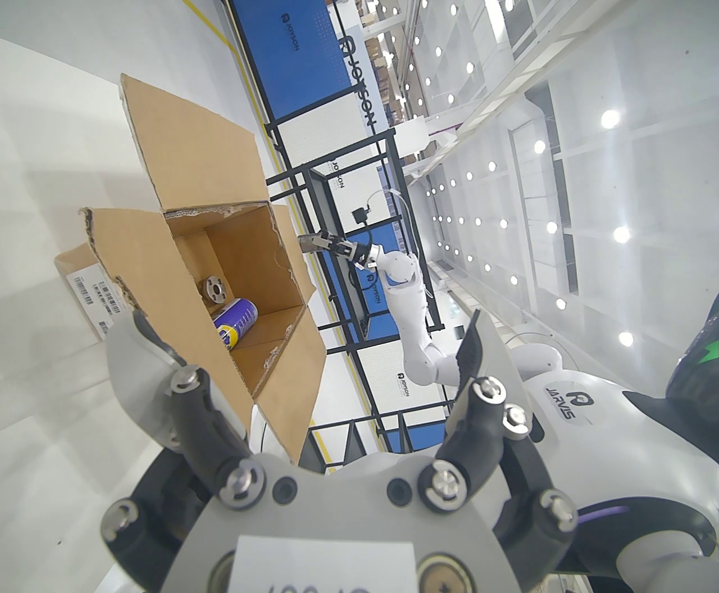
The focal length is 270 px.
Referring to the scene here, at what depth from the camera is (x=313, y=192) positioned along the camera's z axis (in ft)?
3.44

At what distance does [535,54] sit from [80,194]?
16.922 feet

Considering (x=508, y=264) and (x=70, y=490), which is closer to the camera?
(x=70, y=490)

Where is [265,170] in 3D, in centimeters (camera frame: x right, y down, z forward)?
(-78.5, -132.4, 268.7)

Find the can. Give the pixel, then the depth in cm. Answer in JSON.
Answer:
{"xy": [236, 318], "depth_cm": 48.4}

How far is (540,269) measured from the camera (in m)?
4.68

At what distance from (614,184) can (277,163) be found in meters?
4.47

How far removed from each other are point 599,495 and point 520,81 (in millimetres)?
5547

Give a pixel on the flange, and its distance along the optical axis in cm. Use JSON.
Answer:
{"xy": [212, 288], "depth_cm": 49.9}

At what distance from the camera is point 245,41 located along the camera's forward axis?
265.5 cm

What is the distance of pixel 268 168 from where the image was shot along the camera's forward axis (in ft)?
9.03

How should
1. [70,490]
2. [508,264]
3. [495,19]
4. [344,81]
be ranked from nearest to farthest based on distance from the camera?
[70,490], [344,81], [495,19], [508,264]

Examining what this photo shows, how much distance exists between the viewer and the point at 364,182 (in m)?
3.00

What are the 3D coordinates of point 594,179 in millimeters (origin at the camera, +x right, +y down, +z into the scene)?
(3606, -1745, 3616)

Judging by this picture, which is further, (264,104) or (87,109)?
(264,104)

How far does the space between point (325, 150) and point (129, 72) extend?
6.532ft

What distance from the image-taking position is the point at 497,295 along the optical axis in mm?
5792

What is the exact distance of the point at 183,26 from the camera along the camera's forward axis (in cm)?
181.3

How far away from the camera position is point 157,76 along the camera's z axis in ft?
4.76
